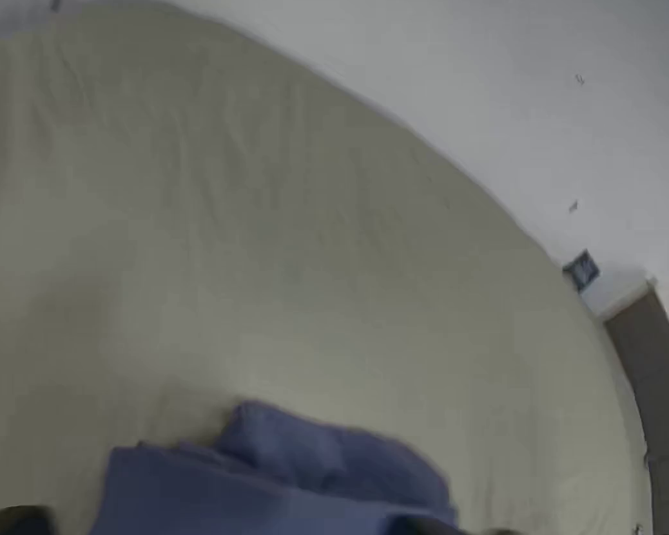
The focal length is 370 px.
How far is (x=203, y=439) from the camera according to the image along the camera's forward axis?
0.656 ft

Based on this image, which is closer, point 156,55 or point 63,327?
point 63,327

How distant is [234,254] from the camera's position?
316 millimetres

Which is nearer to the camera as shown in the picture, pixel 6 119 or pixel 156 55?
pixel 6 119

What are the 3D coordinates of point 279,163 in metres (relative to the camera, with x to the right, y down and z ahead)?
(-0.068, -0.143, 0.490)

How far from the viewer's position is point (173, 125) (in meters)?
0.40

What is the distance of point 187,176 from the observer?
13.68 inches

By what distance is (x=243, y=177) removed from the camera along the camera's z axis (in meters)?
0.41

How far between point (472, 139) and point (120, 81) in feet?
2.63

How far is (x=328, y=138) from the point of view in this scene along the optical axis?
667mm

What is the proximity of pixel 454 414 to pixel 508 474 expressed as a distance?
5.88 inches

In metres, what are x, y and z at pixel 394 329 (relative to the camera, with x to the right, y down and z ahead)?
(0.069, 0.067, 0.415)

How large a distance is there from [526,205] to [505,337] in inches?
20.51

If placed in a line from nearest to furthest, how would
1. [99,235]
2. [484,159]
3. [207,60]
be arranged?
[99,235]
[207,60]
[484,159]

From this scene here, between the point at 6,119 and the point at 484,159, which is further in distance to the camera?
the point at 484,159

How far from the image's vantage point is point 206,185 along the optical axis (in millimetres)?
356

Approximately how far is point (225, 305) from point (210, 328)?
0.03 m

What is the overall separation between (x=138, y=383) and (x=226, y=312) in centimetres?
9.2

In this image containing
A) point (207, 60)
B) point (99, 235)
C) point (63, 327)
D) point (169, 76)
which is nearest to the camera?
point (63, 327)

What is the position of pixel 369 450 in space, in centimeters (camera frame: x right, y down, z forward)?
(3.6, 14.9, 28.1)

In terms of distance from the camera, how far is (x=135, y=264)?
0.24 metres

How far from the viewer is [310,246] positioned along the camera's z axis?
40.5 cm

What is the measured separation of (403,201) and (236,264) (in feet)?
1.51
